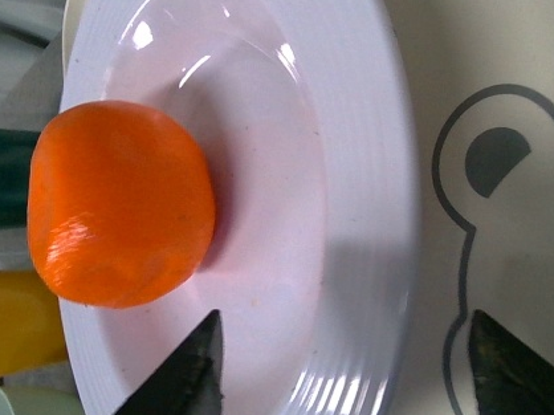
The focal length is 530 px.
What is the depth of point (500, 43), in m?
0.119
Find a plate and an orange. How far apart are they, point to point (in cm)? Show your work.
Plate: pixel (233, 16), depth ≈ 17.8 cm
Orange: pixel (122, 199), depth ≈ 16.2 cm
Gap across the image ≈ 7.0 cm
Depth gap = 17.8 - 16.2 = 1.6 cm
Straight-line distance = √(gap across the image² + depth gap²) = √(7.0² + 1.6²) = 7.2 cm
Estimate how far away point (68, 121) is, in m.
0.172
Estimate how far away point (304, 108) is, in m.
0.171
